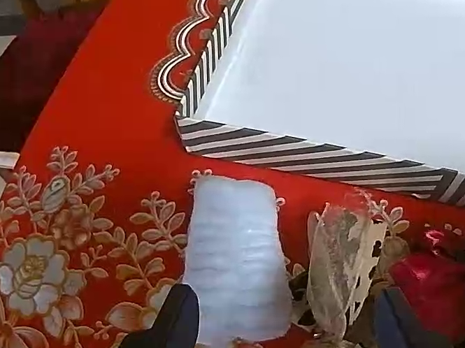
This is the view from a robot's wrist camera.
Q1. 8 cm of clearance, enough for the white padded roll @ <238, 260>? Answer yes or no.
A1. Yes.

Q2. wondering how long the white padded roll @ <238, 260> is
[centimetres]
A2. 7.8

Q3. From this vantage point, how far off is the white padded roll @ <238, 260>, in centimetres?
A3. 18.5

